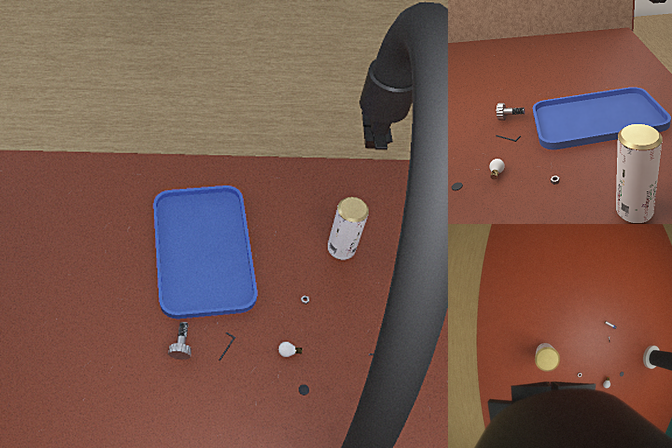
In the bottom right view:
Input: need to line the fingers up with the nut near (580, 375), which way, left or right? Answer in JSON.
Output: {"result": "right"}
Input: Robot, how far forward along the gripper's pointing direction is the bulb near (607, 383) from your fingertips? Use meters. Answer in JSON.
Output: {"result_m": 0.271}
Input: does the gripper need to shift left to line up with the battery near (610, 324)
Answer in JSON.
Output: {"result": false}
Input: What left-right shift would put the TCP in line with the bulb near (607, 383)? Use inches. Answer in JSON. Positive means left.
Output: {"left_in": -8.3}
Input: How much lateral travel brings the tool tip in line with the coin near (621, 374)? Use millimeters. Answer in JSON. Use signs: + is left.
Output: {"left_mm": -279}
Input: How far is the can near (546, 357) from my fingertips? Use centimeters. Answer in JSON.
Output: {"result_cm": 15.5}
